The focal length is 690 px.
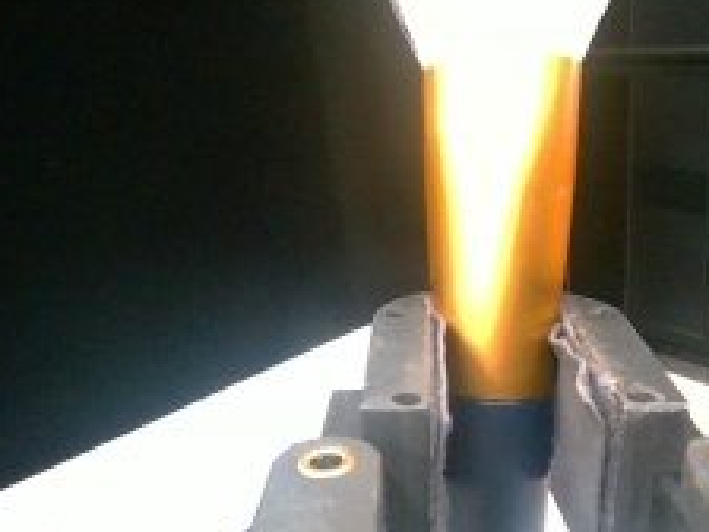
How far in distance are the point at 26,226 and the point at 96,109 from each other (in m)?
0.154

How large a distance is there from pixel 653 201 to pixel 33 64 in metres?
1.137

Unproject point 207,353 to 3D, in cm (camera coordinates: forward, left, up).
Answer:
(99.0, 20.3, -12.4)

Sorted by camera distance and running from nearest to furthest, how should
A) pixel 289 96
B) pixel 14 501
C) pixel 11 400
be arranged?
1. pixel 14 501
2. pixel 11 400
3. pixel 289 96

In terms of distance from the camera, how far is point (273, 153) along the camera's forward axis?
0.989 metres

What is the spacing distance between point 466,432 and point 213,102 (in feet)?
2.886

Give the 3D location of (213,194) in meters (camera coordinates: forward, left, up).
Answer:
(0.949, 0.183, 0.093)

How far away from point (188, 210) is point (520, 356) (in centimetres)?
87.9

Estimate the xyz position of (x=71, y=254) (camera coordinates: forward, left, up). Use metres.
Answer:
(0.855, 0.330, 0.011)

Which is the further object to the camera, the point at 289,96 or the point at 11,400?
the point at 289,96

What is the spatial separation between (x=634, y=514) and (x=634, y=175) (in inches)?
57.14

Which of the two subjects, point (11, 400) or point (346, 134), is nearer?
point (11, 400)

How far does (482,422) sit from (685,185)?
55.77 inches

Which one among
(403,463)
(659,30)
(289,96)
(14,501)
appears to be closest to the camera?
(403,463)

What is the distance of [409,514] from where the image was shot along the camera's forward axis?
72mm

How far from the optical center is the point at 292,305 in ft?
3.470

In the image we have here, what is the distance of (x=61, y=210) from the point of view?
2.751ft

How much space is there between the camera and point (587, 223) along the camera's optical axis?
1352 millimetres

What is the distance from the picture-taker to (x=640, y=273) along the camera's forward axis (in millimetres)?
1465

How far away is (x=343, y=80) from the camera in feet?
3.396

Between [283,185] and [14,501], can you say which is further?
[283,185]

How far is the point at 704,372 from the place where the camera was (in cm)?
145.4

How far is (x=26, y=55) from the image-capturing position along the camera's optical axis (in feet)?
2.587
